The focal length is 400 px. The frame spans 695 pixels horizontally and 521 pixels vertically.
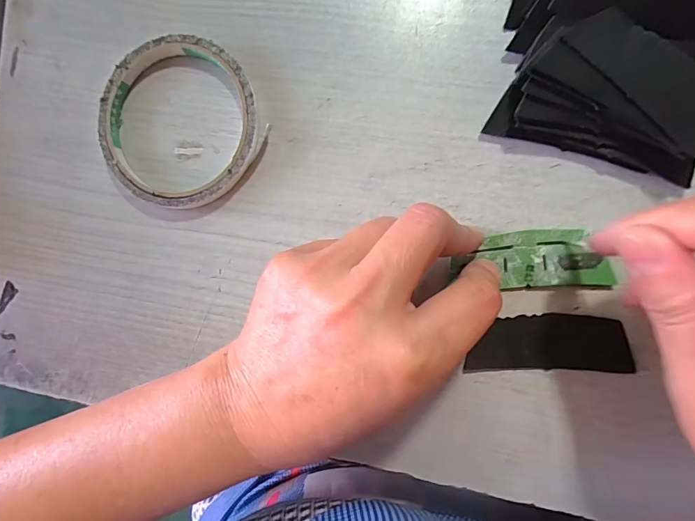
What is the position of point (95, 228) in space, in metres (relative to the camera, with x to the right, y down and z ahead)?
(-0.145, -0.019, 0.218)

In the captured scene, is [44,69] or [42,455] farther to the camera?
[44,69]

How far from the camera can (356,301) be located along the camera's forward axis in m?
0.144

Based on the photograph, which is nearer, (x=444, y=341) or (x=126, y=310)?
(x=444, y=341)

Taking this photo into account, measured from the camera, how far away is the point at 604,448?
0.675 ft

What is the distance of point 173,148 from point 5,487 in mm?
180

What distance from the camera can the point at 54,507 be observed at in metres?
0.166

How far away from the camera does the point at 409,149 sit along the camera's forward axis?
8.26 inches

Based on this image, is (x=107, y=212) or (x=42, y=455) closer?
(x=42, y=455)

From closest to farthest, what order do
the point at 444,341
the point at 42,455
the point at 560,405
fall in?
the point at 444,341 < the point at 42,455 < the point at 560,405

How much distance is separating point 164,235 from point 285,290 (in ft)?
0.323

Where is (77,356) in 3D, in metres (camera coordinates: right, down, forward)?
(-0.155, 0.055, 0.217)

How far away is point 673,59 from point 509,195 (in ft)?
0.274

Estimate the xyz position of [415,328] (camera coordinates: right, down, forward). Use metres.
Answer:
(0.024, 0.024, 0.146)

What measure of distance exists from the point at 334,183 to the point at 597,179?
0.126 metres

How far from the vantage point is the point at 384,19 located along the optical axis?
20.9 centimetres

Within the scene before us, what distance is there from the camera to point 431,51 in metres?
0.209

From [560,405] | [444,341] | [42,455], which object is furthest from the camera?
[560,405]

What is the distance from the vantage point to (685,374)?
0.147 metres

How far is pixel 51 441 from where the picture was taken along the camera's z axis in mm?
175

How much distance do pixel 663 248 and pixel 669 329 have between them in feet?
0.094

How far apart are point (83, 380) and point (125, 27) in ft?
0.662

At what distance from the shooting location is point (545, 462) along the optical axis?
20.8 centimetres
